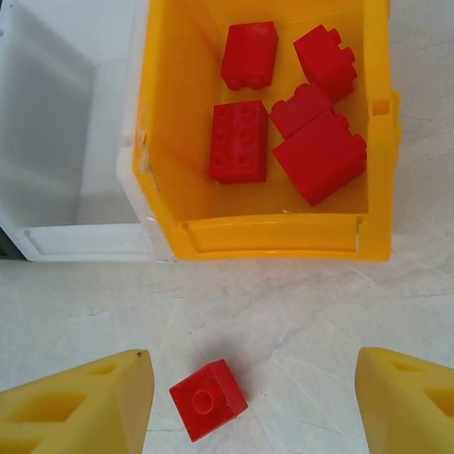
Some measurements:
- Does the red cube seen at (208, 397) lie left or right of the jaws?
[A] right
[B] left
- B
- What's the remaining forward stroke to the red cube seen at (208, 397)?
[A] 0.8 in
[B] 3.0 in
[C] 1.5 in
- B
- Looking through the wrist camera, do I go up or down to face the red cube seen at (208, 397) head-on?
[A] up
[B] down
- B
